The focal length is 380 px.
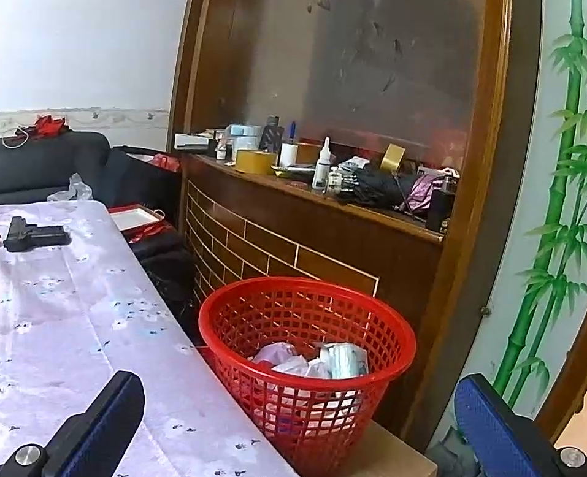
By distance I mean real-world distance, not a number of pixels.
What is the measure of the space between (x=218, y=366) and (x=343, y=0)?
0.971 m

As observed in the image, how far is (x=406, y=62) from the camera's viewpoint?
74.6 centimetres

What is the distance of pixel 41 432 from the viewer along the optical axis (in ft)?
0.665

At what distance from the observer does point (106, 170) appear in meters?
1.417

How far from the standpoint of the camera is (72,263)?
0.484 metres

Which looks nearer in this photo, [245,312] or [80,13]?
[245,312]

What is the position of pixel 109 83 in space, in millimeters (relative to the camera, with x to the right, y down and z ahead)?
(-927, -799, 1635)

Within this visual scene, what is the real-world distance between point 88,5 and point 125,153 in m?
0.925

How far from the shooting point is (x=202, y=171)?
1.236 metres

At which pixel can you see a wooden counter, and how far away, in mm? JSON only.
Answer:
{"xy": [326, 211], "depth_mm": 732}

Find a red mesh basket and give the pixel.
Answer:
(307, 371)

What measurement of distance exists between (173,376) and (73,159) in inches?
59.98

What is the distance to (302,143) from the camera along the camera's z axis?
1028 mm

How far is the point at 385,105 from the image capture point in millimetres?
808

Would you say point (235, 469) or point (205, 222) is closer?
point (235, 469)

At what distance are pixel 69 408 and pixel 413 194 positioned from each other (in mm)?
606

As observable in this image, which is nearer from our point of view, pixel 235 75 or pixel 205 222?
pixel 205 222

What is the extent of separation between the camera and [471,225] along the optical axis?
1.701 ft

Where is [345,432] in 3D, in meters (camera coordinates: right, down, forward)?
(0.048, 0.179, 0.313)
